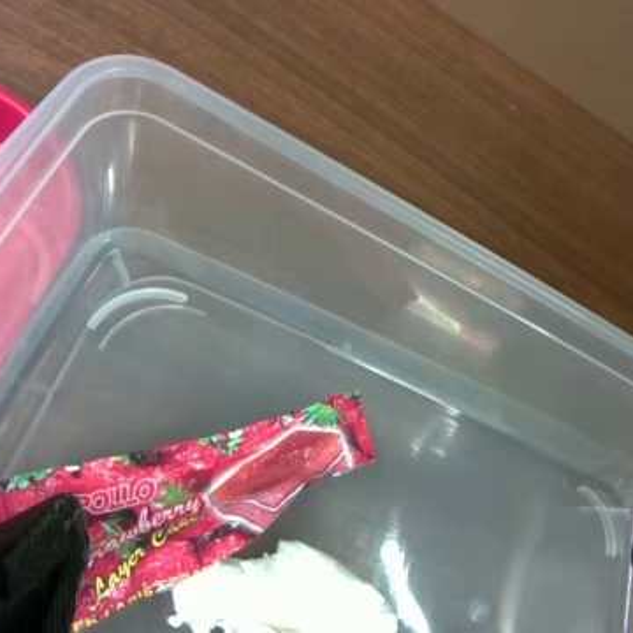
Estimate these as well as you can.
- How much does the wrist need to advance for the fingertips to be even with the napkin near [278, 589]? Answer in inches. Leave out the unit.
= 2.5
- In the robot's wrist image, does the tool tip move up or down to aim at the napkin near [278, 589]?
= down
- Operator check: the snack wrapper near [208, 479] left or right of TCP?
= left
- How far is it, along the gripper's heading, from the fingertips to the snack wrapper near [208, 479]? Answer in inches. Leave out the unit.
= 3.2
- What is the lateral distance, with direction, from the gripper tips to the napkin near [278, 589]? Answer in inches. Leave out the unit. Positive means right.
= -1.1
